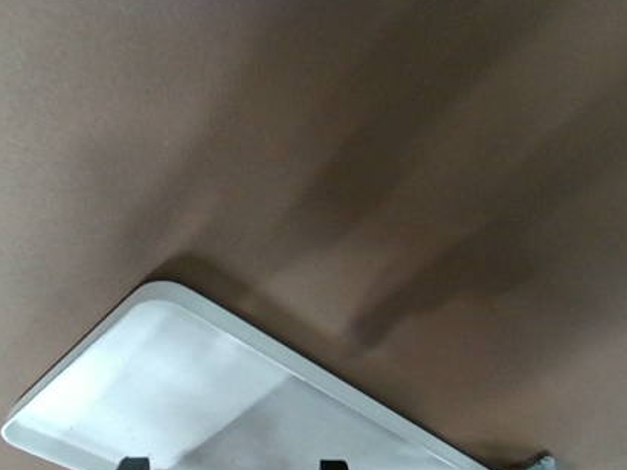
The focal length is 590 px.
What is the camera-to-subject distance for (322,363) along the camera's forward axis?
203 mm

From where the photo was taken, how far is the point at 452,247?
172 mm

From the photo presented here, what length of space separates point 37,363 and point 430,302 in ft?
0.441

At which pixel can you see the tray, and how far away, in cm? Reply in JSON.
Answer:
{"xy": [220, 406], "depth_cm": 21.3}

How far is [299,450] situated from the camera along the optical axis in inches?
9.23

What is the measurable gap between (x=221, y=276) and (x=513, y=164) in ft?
0.282

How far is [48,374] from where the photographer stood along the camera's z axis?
195mm

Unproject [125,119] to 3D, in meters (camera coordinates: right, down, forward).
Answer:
(-0.045, -0.028, 0.140)

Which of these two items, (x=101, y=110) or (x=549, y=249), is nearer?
(x=101, y=110)

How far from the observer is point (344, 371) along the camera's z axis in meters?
0.206

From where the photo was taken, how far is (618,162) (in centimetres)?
15.7

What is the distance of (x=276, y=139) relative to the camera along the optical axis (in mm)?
146

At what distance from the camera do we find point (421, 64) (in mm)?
137

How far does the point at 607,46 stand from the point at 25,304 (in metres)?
0.172

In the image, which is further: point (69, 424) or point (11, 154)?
point (69, 424)

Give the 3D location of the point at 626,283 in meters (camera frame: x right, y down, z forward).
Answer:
(0.094, 0.015, 0.185)

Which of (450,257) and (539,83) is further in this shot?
(450,257)

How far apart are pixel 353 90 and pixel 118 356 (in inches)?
4.58
